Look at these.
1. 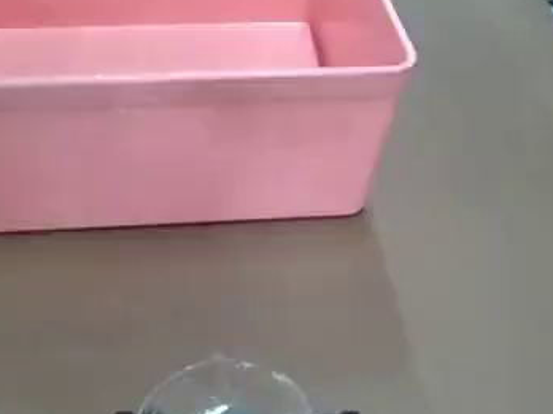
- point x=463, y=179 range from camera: 385 millimeters
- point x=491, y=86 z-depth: 462 millimeters
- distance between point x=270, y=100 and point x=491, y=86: 245 millimeters
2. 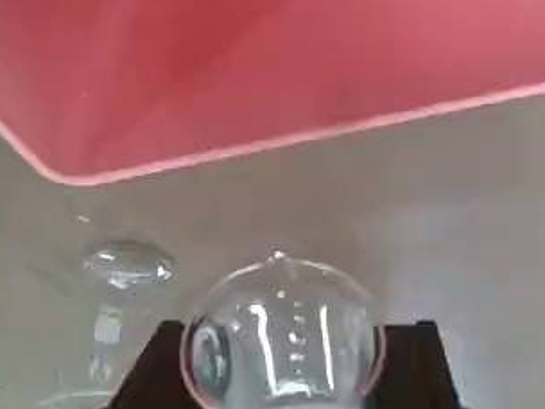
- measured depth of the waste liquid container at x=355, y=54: 233 millimeters
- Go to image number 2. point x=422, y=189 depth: 419 millimeters
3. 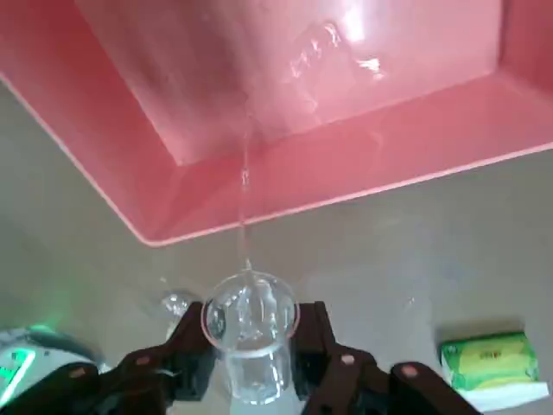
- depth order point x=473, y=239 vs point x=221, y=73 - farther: point x=473, y=239
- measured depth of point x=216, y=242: 415 millimeters
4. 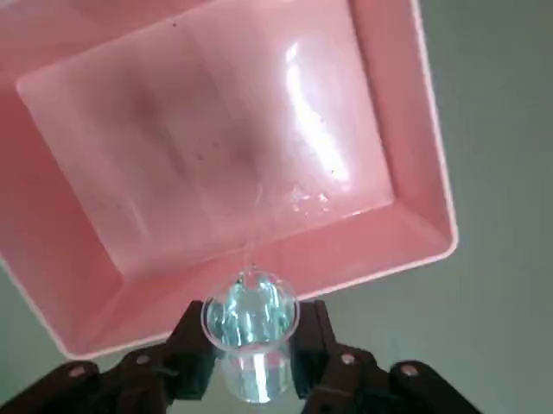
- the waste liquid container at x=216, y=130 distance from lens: 309 millimeters
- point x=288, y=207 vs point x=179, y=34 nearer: point x=179, y=34
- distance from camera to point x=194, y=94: 298 millimeters
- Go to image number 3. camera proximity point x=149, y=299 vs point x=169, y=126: point x=169, y=126
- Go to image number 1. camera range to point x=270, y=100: 283 millimeters
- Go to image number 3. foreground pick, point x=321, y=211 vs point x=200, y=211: point x=200, y=211
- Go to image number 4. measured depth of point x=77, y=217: 323 millimeters
